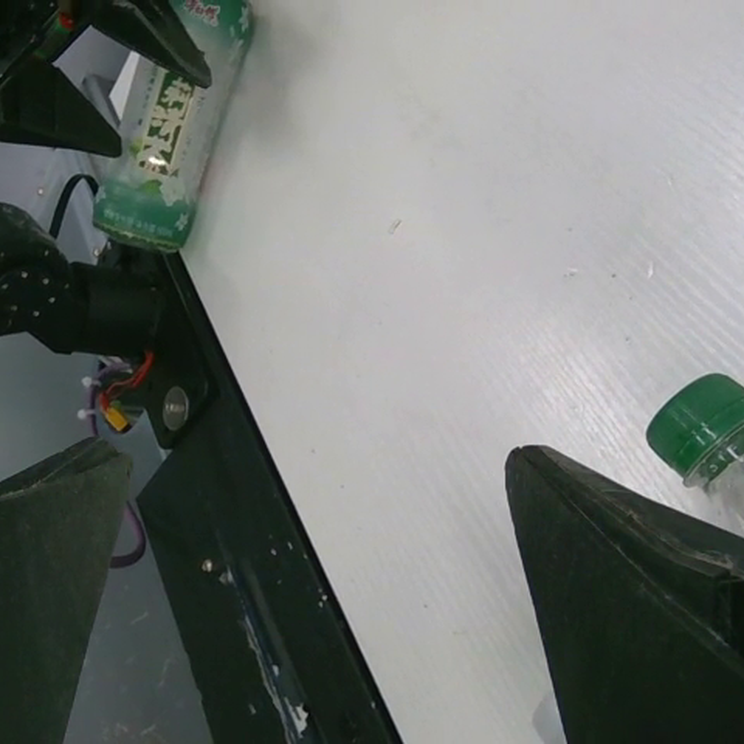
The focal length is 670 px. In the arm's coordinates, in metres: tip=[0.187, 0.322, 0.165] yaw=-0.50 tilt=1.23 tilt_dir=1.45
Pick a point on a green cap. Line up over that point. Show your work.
Green cap: pixel (712, 406)
Where the gripper would land: (611, 473)
Gap right in the image ≈ 0.049 m
Gap up in the image ≈ 0.017 m
Image right, in the arm's axes = (cos(yaw), sin(yaw)) = (cos(-0.50), sin(-0.50)) = (0.878, -0.479)
Image up, in the arm's axes = (-sin(yaw), cos(yaw)) = (0.479, 0.878)
Move = gap right · image right + gap up · image up = 0.049 · (0.878, -0.479) + 0.017 · (0.479, 0.878) = (0.051, -0.009) m
Target = tip + move = (0.187, 0.322) + (0.051, -0.009) = (0.238, 0.313) m
Length of the move = √(0.051² + (-0.009)²) = 0.052 m
Lined up before the move (within 0.02 m)? 0.052 ≥ 0.02, so no
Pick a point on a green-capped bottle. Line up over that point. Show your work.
Green-capped bottle: pixel (146, 202)
Where the gripper would land: (611, 473)
Gap right in the image ≈ -0.280 m
Gap up in the image ≈ 0.187 m
Image right, in the arm's axes = (cos(yaw), sin(yaw)) = (cos(-0.50), sin(-0.50)) = (0.878, -0.479)
Image up, in the arm's axes = (-sin(yaw), cos(yaw)) = (0.479, 0.878)
Move = gap right · image right + gap up · image up = -0.280 · (0.878, -0.479) + 0.187 · (0.479, 0.878) = (-0.156, 0.298) m
Target = tip + move = (0.187, 0.322) + (-0.156, 0.298) = (0.031, 0.620) m
Length of the move = √((-0.156)² + 0.298²) = 0.336 m
Lined up before the move (within 0.02 m)? 0.336 ≥ 0.02, so no
